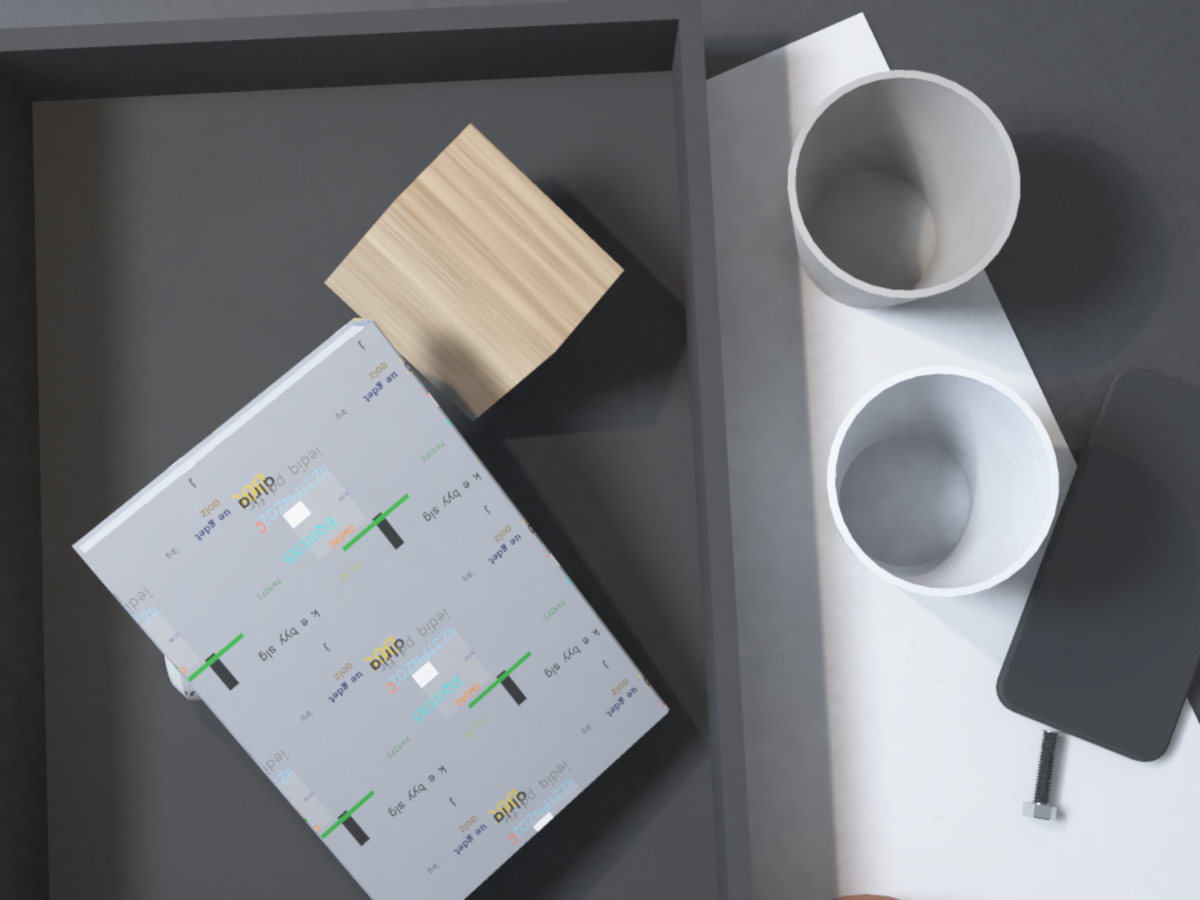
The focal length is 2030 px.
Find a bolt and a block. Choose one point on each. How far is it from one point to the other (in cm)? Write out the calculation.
Bolt: at (1043, 781), depth ≈ 85.6 cm
Block: at (474, 274), depth ≈ 78.2 cm
Offset in the image plane ≈ 31.4 cm
Depth offset = 85.6 - 78.2 = 7.4 cm
Straight-line distance = sqrt(offset in the image plane^2 + depth offset^2) = sqrt(31.4^2 + 7.4^2) = 32.3 cm
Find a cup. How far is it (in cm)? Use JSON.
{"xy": [942, 481], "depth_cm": 87.4}
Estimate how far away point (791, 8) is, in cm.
90.2
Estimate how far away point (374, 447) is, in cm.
76.9
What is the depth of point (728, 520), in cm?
80.0
